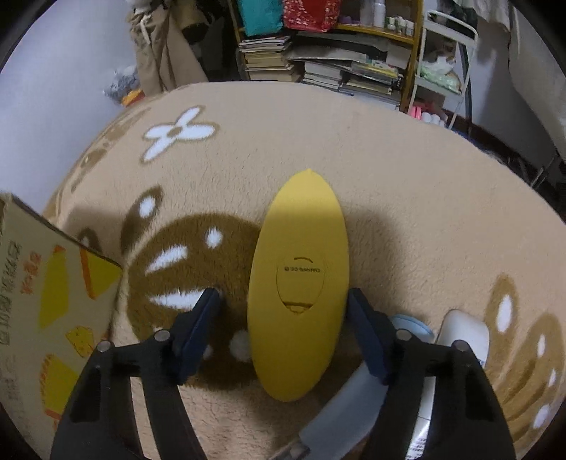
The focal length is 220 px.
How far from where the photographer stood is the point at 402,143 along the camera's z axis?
6.59 inches

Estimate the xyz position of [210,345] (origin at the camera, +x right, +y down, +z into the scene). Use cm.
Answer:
(-4.1, 6.4, 11.0)

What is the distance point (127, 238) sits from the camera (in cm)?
14.6

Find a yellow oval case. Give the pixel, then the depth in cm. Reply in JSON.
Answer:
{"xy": [297, 283], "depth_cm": 11.1}

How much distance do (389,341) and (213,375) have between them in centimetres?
9.6

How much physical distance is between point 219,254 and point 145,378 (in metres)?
0.090

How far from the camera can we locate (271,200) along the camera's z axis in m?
0.147

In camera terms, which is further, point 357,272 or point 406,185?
point 406,185

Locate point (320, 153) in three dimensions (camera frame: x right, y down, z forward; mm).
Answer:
(31, -65, 165)

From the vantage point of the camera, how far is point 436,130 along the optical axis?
0.583 ft

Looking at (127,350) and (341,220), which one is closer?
(127,350)

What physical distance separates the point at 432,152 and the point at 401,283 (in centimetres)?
13.6

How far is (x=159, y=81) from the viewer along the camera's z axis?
682 millimetres

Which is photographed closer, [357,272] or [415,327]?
[415,327]

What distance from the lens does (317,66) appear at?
66.2cm

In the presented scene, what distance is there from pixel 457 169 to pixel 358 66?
735 mm

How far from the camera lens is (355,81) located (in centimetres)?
67.9

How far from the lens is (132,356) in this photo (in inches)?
2.31
